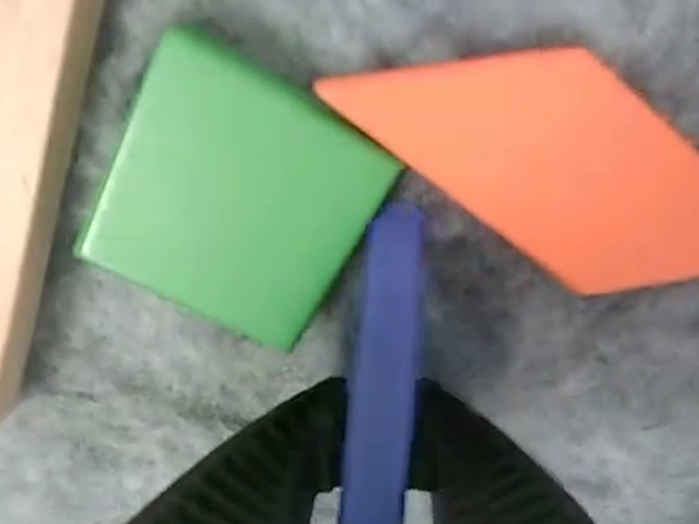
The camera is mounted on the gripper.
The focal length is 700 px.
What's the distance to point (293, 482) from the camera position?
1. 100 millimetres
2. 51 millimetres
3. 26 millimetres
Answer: 1
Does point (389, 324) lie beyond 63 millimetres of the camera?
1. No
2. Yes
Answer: 2
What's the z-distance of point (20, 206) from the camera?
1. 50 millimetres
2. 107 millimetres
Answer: 2
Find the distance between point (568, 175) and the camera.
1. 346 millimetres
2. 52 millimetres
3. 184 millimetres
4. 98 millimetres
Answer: 4
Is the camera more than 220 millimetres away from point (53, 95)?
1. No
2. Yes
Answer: 1
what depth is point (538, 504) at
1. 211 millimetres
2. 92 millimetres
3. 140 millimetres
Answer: 2
